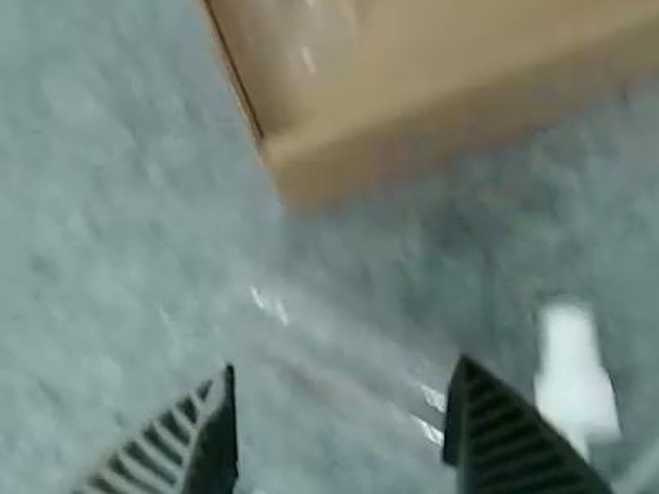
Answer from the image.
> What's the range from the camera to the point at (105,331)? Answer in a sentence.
Relative to the camera, the point at (105,331) sits at a depth of 10.4 inches.
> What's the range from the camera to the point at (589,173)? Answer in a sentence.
Relative to the camera, the point at (589,173) sits at a depth of 10.4 inches.
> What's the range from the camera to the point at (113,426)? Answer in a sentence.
Relative to the camera, the point at (113,426) sits at a depth of 10.0 inches.
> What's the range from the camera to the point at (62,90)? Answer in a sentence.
Relative to the camera, the point at (62,90) sits at a depth of 11.9 inches.
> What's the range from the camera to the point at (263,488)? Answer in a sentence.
Relative to the camera, the point at (263,488) sits at a depth of 9.7 inches.
